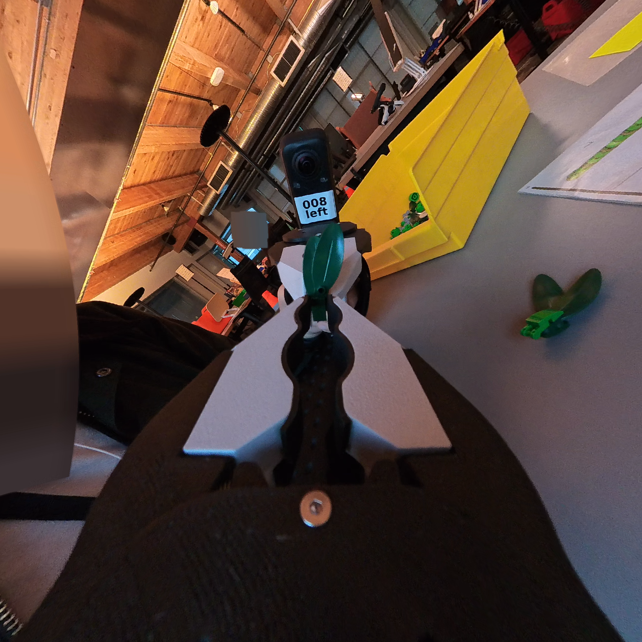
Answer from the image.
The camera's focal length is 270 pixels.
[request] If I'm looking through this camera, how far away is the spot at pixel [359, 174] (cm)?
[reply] Estimated at 146.9 cm.
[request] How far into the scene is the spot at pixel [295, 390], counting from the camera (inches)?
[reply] Close to 3.2 in.
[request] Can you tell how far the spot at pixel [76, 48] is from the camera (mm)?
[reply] 2241 mm, roughly.
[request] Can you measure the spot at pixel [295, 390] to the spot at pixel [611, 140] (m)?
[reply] approx 0.324 m
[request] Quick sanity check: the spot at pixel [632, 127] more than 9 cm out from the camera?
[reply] yes
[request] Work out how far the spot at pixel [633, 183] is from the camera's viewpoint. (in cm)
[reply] 17.7 cm from the camera.
